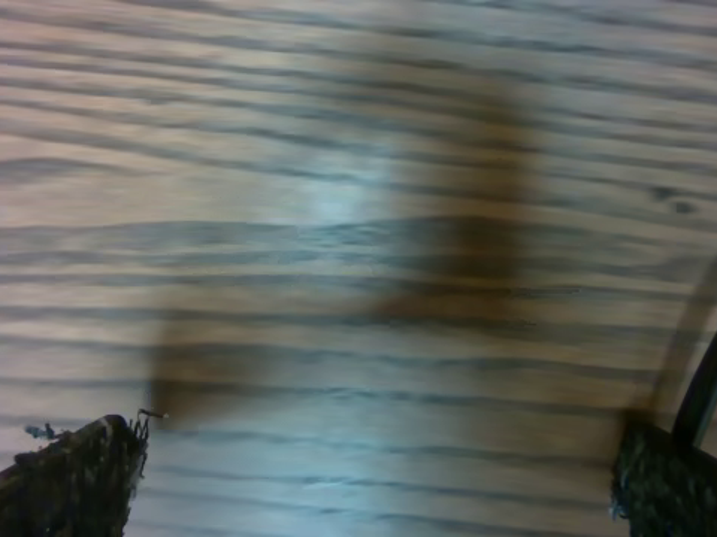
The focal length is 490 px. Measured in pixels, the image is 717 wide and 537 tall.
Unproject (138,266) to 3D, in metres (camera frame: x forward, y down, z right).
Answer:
(0.099, 0.000, -0.043)

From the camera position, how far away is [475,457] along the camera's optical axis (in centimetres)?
9.9

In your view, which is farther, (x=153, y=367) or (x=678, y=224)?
(x=153, y=367)

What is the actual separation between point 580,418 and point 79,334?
0.10 metres

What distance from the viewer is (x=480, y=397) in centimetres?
9.5

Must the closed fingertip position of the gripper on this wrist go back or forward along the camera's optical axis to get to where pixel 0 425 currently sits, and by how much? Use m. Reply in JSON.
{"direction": "forward", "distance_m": 0.018}

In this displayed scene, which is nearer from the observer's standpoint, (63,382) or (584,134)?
(584,134)

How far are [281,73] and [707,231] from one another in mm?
80

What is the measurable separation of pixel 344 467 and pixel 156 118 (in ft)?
0.26

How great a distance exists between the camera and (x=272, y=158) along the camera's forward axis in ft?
0.29

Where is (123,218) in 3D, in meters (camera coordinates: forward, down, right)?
(0.096, -0.010, -0.045)

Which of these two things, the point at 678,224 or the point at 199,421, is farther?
the point at 199,421

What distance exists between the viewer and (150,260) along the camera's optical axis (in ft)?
0.32

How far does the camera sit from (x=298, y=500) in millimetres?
107

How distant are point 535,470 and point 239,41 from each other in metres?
0.10

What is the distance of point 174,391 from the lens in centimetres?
10.4

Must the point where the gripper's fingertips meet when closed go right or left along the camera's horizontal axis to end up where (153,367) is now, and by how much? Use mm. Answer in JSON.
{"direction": "left", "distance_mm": 48}

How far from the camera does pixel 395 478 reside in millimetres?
102

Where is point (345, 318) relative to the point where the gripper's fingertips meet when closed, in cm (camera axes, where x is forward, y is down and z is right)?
(0.0, -2.5, -0.8)

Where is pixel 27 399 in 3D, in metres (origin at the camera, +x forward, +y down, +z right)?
(0.110, 0.029, -0.072)

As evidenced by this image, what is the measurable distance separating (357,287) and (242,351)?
28mm

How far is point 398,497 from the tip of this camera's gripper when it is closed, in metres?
0.02

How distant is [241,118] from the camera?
8.9 centimetres

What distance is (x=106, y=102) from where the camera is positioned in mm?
91

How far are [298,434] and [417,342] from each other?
1.30 inches
